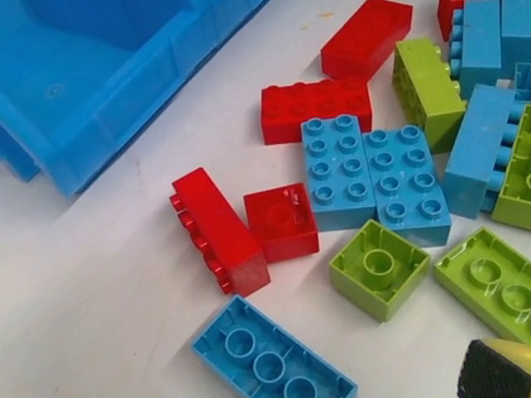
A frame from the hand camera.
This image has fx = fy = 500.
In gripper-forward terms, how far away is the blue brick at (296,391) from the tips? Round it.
Around 7 centimeters
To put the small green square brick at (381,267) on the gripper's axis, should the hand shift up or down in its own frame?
Down
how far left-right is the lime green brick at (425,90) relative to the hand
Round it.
12 centimeters to the right
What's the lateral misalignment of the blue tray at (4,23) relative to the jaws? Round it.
18 centimeters to the left
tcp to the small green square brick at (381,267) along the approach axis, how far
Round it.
Around 12 centimeters
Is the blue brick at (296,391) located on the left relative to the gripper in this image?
No
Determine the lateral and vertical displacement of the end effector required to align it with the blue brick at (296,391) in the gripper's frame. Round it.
4 centimeters to the right, 9 centimeters down
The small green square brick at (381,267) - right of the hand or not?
Yes
